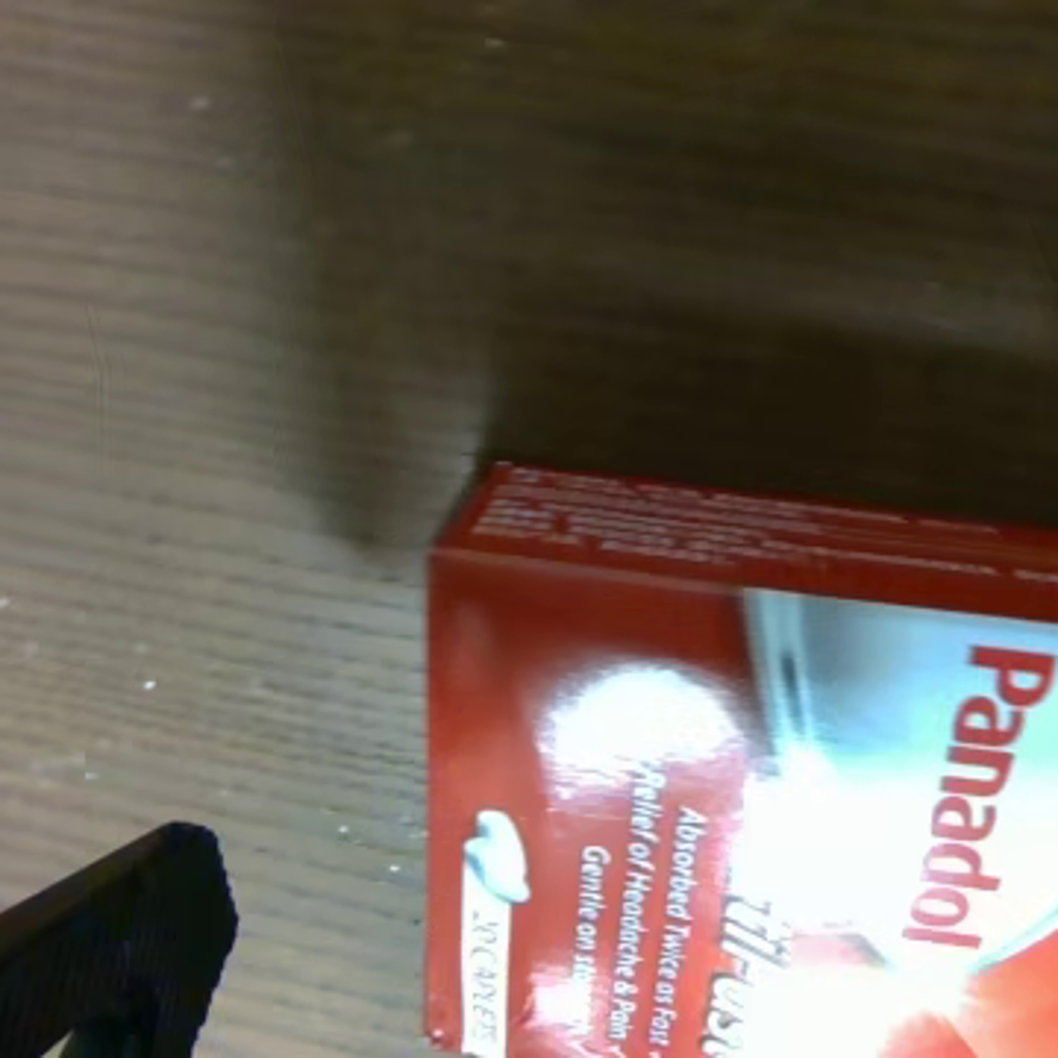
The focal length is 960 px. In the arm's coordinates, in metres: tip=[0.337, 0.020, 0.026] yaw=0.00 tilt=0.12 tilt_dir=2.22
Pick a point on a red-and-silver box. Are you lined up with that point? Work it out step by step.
Red-and-silver box: pixel (821, 730)
Spot straight below the gripper: (652, 832)
Offset right in the image ≈ 0.016 m
Offset up in the image ≈ 0.014 m
Image right, in the arm's axes = (cos(yaw), sin(yaw)) = (cos(0.00), sin(0.00)) = (1.000, 0.000)
Image up, in the arm's axes = (-sin(yaw), cos(yaw)) = (0.000, 1.000)
Move = offset right × image right + offset up × image up = 0.016 × (1.000, 0.000) + 0.014 × (0.000, 1.000) = (0.016, 0.014) m
Goal = tip + move = (0.337, 0.020) + (0.016, 0.014) = (0.353, 0.034) m
Distance to move = √(0.016² + 0.014²) = 0.021 m
Lined up (within 0.02 m)? 0.021 ≥ 0.02, so no
